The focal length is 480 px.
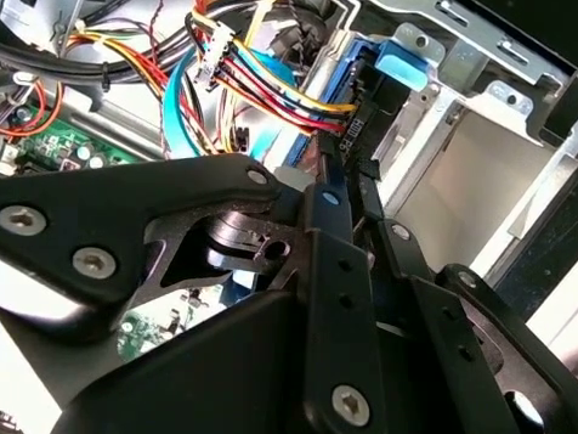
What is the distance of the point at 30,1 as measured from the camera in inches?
9.54

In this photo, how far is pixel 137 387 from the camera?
0.202 ft

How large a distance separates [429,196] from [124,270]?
25.0 centimetres

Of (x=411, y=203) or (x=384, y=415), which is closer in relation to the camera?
(x=384, y=415)

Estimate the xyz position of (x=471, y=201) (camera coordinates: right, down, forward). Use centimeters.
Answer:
(9.0, -0.8, 23.3)

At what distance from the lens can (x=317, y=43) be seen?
265mm

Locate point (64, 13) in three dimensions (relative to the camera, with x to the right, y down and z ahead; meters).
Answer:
(-0.114, -0.103, 0.244)

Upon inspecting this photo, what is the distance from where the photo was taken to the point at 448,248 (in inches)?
9.29

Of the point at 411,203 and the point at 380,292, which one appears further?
the point at 411,203

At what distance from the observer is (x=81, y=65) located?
9.73 inches

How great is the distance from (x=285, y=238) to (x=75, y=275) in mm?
55

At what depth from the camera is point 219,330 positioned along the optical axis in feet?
0.247

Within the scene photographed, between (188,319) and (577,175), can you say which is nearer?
(577,175)

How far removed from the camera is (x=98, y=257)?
7.2 centimetres

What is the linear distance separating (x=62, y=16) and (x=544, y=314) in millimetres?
384

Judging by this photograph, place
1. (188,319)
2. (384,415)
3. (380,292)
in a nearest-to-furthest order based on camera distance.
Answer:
(384,415) < (380,292) < (188,319)

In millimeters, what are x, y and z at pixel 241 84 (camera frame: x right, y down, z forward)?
(-16, -46, 166)

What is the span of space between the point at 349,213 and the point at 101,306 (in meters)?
0.069

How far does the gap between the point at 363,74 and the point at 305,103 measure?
0.072 ft

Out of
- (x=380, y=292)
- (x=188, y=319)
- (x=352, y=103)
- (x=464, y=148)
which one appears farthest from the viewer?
(x=188, y=319)

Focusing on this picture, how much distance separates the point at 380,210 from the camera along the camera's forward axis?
138mm

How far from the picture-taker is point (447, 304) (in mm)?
96
